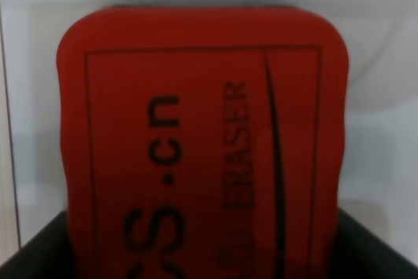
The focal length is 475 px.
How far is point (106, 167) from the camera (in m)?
0.087
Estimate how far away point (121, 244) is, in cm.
8.9
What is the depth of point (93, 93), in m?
0.085
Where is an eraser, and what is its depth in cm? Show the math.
Location: (203, 152)
Edge pixels: (61, 150), (343, 150)
Size in pixels = 343 - 61 = 282 px
Physical size ~ 5.2 cm
Depth = focal length * physical size / size in pixels = 475 * 5.2 / 282 = 8.8 cm
